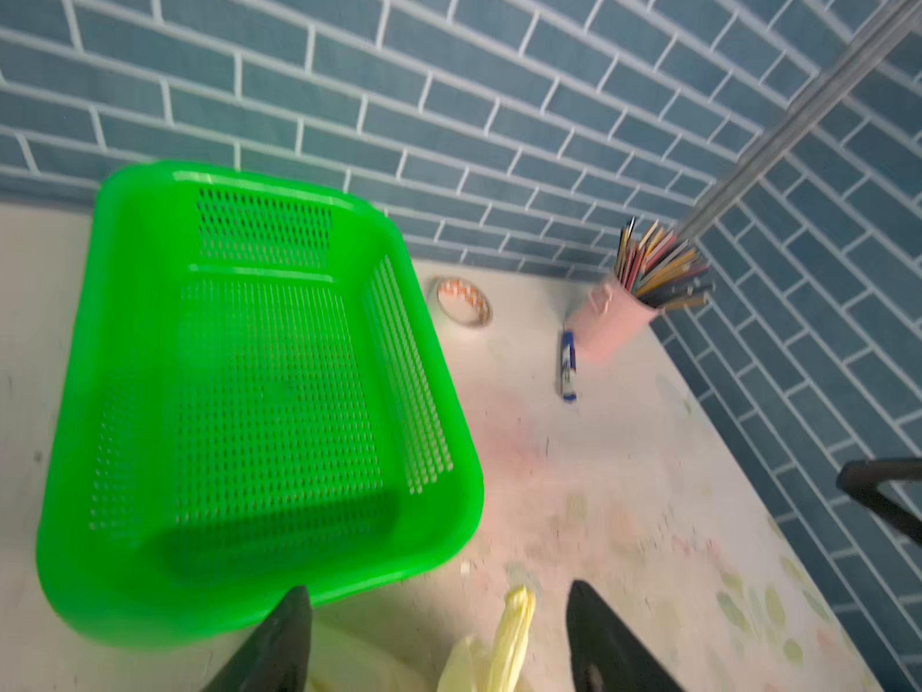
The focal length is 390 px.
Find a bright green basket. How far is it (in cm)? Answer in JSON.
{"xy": [266, 457], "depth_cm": 35.0}
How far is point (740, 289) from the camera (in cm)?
68.2
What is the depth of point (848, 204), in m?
0.563
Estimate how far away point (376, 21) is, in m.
0.380
